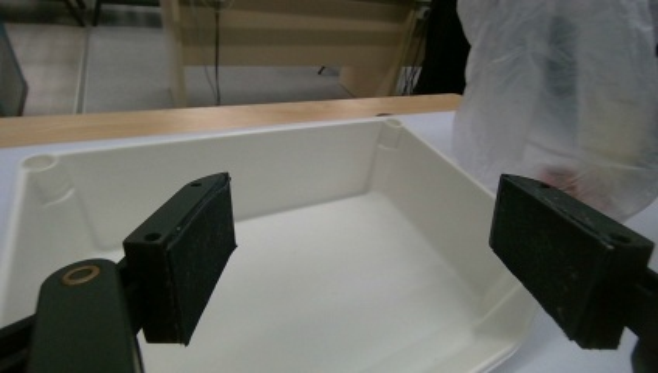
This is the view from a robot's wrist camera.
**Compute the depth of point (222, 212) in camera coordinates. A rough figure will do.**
about 0.1 meters

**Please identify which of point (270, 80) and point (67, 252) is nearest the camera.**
point (67, 252)

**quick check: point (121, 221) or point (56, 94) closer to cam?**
point (121, 221)

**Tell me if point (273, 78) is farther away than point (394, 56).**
yep

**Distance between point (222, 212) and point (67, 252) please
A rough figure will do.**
about 0.2 meters

